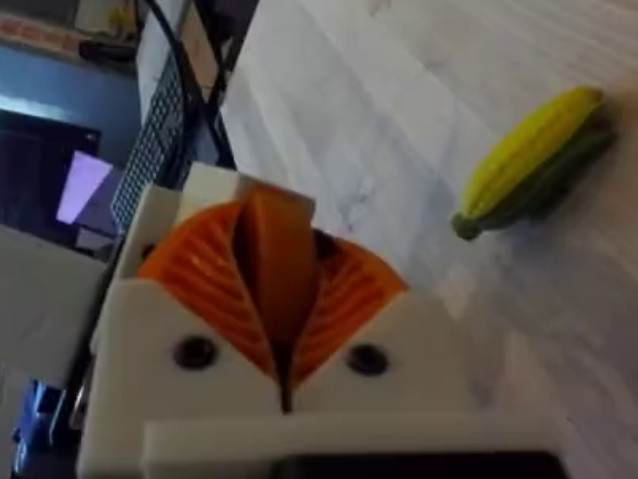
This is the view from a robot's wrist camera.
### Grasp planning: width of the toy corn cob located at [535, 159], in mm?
40

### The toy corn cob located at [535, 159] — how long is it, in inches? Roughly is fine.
4

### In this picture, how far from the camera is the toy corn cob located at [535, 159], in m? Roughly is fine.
0.26

